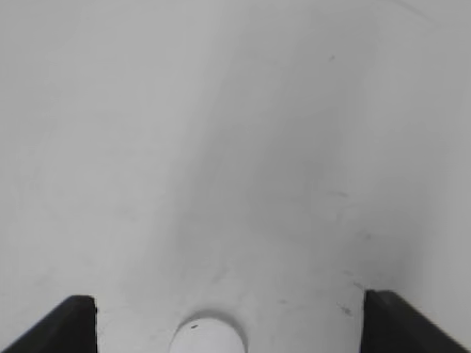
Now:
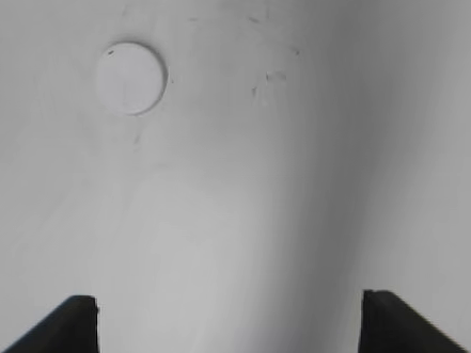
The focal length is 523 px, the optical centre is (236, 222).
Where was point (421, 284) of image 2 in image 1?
out of view
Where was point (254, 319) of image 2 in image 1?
out of view
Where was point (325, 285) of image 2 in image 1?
out of view
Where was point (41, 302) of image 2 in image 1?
out of view
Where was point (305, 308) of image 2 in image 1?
out of view
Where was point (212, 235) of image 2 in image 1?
out of view
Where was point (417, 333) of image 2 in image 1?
on the gripper
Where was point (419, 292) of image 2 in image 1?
out of view
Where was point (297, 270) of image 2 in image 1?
out of view
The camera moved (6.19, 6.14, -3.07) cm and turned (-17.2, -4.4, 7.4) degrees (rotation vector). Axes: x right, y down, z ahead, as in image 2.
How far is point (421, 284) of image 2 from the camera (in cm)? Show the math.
In image 1: out of view, so can't triangulate
Depth by eye ≈ 32.0 cm
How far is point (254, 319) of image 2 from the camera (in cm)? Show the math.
In image 1: out of view, so can't triangulate
Depth by eye ≈ 33.1 cm
